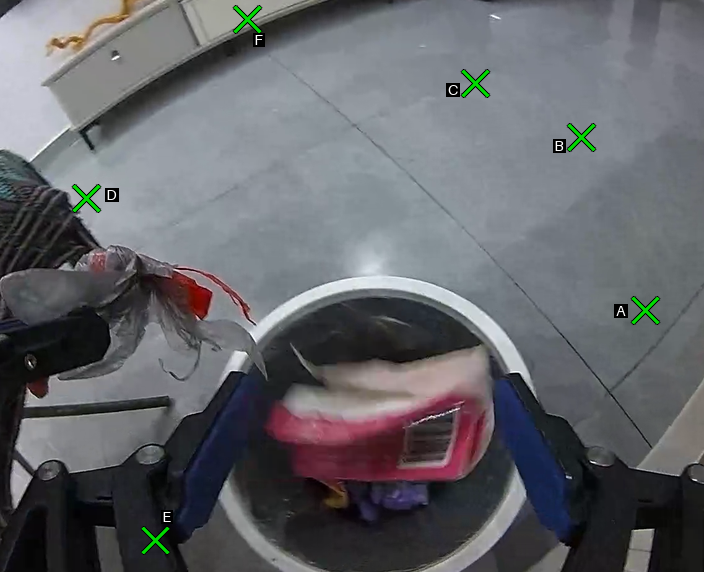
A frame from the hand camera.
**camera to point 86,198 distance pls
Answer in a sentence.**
It's about 42.0 inches away.

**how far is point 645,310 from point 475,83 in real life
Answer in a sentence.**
It's about 29.3 inches.

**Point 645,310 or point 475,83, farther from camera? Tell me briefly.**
Point 475,83.

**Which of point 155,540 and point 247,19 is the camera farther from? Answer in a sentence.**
The farther one is point 247,19.

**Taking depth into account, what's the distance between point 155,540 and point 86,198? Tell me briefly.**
About 54.8 inches.

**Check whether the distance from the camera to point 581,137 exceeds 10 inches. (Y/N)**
Y

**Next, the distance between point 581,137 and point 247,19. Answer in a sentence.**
My estimate is 52.6 inches.

